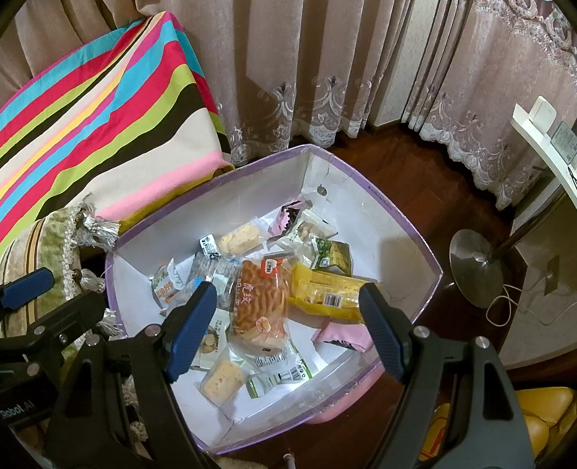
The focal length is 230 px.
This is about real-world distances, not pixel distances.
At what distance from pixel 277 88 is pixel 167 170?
0.62 m

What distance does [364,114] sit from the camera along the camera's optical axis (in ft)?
3.46

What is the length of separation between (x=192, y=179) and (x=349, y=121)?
1.02m

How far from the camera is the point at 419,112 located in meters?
1.14

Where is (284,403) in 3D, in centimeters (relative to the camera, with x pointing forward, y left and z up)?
(23.9, 0.5, -21.8)

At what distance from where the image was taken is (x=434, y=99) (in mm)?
1002

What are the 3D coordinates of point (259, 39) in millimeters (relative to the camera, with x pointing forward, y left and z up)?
(489, 87, 569)

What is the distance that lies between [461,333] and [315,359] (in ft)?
2.94

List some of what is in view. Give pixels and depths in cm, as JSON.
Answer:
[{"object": "brown cake pack", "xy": [260, 302], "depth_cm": 28.4}, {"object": "dark wood floor", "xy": [414, 172], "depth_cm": 117.2}, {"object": "pink pack", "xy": [342, 338], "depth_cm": 27.2}, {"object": "pale cracker pack", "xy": [221, 379], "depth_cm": 25.3}, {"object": "yellow pack", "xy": [326, 295], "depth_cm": 30.1}]

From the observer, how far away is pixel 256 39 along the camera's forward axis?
19.13 inches

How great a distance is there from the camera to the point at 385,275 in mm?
330

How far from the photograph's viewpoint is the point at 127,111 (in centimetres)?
25.6

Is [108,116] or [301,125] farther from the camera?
[301,125]

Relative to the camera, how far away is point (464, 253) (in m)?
0.92

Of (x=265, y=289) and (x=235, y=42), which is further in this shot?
(x=235, y=42)

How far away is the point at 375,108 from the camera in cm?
111.0

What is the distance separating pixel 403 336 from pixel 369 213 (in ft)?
0.86
